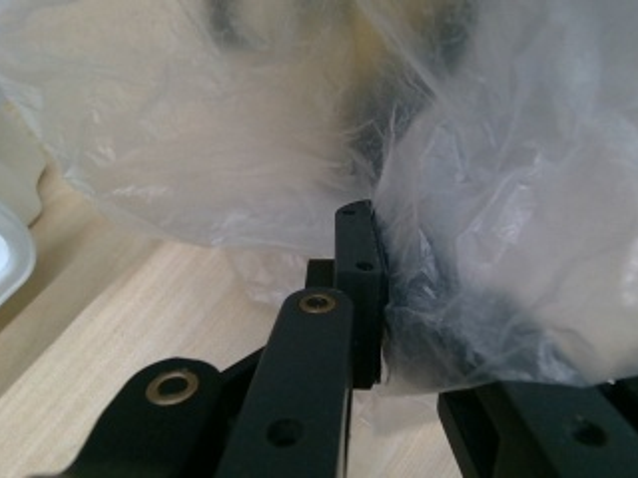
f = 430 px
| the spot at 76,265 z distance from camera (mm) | 166 |
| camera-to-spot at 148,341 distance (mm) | 155 |
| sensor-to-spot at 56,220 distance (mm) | 174 |
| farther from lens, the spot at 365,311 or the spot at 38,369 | spot at 38,369 |
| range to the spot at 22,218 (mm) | 164 |
